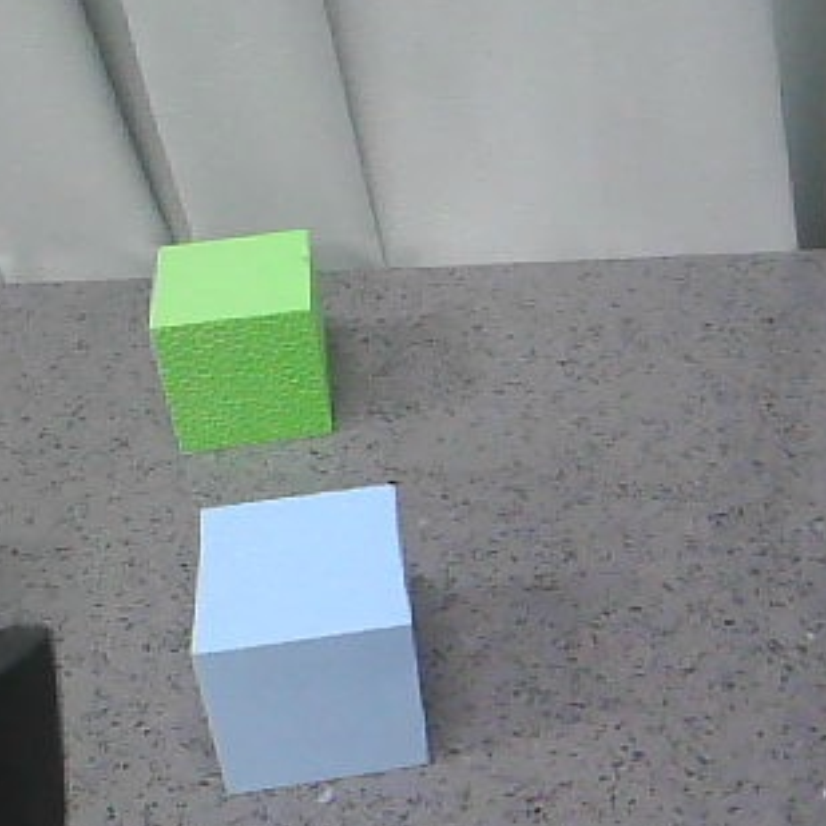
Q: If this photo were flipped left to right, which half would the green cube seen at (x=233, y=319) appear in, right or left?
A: Right
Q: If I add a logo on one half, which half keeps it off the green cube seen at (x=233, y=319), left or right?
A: Right
